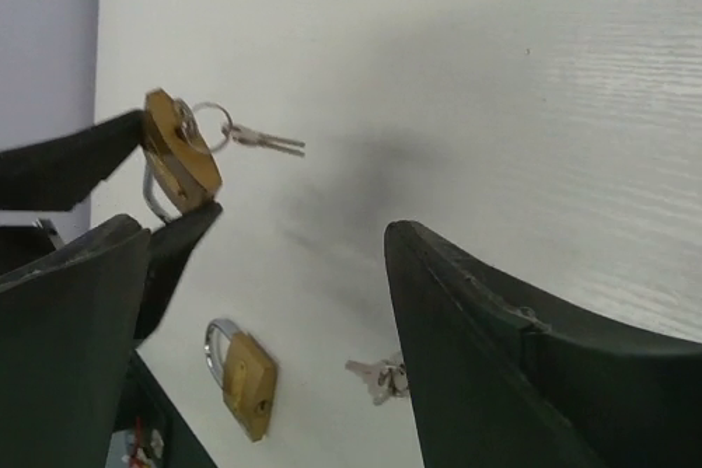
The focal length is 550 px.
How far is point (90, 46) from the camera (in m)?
0.851
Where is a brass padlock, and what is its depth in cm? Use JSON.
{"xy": [247, 373], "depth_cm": 41.9}
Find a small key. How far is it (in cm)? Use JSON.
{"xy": [294, 149], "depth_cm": 39.2}
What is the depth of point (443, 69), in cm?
28.0
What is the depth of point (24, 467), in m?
0.077
